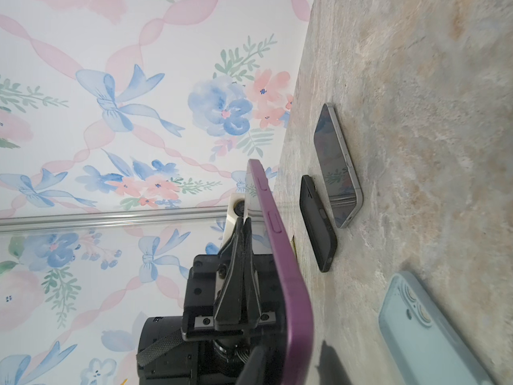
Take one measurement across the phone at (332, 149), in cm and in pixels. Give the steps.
Physical size ≈ 15.2 cm
Edges: (321, 109), (351, 219)
Size in the image = sqrt((351 - 321)^2 + (219 - 109)^2) = 114 px
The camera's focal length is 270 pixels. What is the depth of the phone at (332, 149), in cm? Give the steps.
Depth = focal length * physical size / size in the image = 270 * 15.2 / 114 = 36.0 cm
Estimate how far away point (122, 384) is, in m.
0.655
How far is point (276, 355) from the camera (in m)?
0.089
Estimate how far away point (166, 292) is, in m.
0.784
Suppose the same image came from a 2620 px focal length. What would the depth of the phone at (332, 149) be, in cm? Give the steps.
Depth = focal length * physical size / size in the image = 2620 * 15.2 / 114 = 349.3 cm
